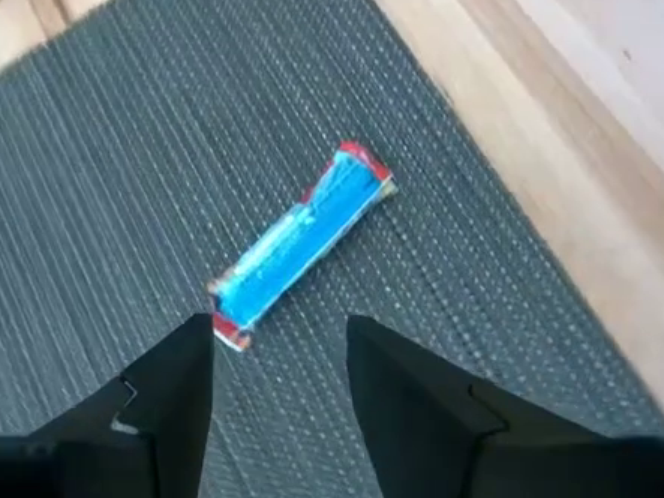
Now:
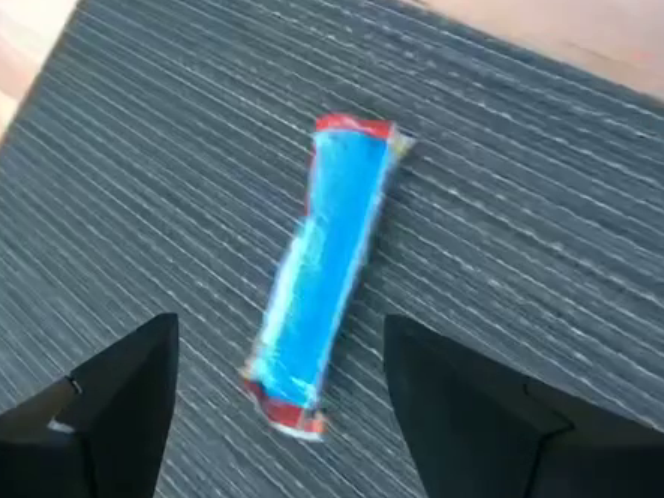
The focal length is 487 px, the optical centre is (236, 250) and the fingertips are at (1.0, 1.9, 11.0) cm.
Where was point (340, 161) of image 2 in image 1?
[345, 181]
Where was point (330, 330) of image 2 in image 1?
[282, 289]
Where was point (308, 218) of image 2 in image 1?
[303, 207]
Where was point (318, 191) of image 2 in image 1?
[319, 194]
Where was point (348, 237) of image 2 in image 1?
[324, 234]
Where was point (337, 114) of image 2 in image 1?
[358, 145]
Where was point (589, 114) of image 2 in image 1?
[507, 233]
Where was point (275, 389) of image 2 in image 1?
[227, 308]
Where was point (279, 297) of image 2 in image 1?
[258, 250]
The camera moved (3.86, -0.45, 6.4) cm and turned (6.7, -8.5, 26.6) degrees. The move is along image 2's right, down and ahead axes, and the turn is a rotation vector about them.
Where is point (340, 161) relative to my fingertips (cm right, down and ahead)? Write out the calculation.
Same point in image 1: (345, 181)
Lens distortion: small
Without the rotation = (345, 181) rotated by (-6.7, 8.5, -26.6) degrees = (388, 176)
Shift in x = 388 − 340 = 48 px
Pixels from centre = 388 − 236 = 152 px
Depth = (focal length × move right − pixels from centre × move ahead) / shift = (487 × 3.86 − 152 × 6.4) / 48 = (1879.82 − 972.8) / 48 = 907.02 / 48 = 18.9 cm
Right of the camera = (x − centre x) × depth / focal length = (340 − 236) × 18.9 / 487 = 4.0 cm
Down from the camera = (y − centre y) × depth / focal length = (161 − 250) × 18.9 / 487 = -3.5 cm
From the fingertips = (right, down, depth) − fingertips = (4.0, -3.5, 18.9) − (1.0, 1.9, 11.0) = (3.0, -5.4, 7.9) cm
Would closing now pinch that exact spot? no
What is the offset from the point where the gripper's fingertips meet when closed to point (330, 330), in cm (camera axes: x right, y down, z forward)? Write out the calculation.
Same point in image 1: (282, 289)
Lens distortion: small
Without the rotation = (282, 289) rotated by (-6.7, 8.5, -26.6) degrees = (382, 304)
Shift in x = 382 − 330 = 52 px
Pixels from centre = 382 − 236 = 146 px
Depth = (focal length × move right − pixels from centre × move ahead) / shift = (487 × 3.86 − 146 × 6.4) / 52 = (1879.82 − 934.4) / 52 = 945.42 / 52 = 18.2 cm
Right of the camera = (x − centre x) × depth / focal length = (330 − 236) × 18.2 / 487 = 3.5 cm
Down from the camera = (y − centre y) × depth / focal length = (330 − 250) × 18.2 / 487 = 3.0 cm
From the fingertips = (right, down, depth) − fingertips = (3.5, 3.0, 18.2) − (1.0, 1.9, 11.0) = (2.5, 1.1, 7.2) cm
Would closing now pinch that exact spot? no
